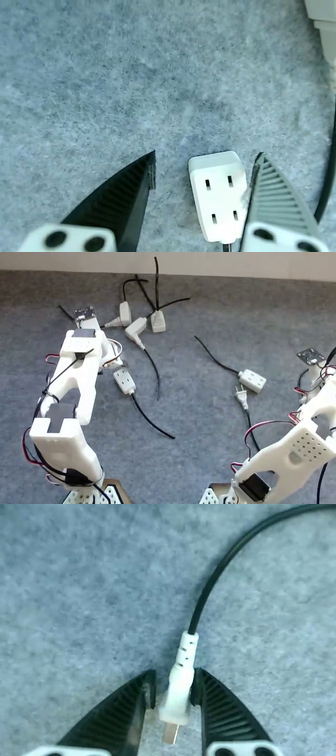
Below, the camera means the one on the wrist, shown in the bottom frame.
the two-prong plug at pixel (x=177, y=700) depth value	11.8 cm
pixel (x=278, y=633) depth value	13.4 cm
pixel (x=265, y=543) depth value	11.7 cm
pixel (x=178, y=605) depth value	13.2 cm
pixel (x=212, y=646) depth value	13.6 cm
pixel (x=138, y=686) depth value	11.0 cm
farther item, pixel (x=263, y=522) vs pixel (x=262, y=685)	Pixel (x=262, y=685)
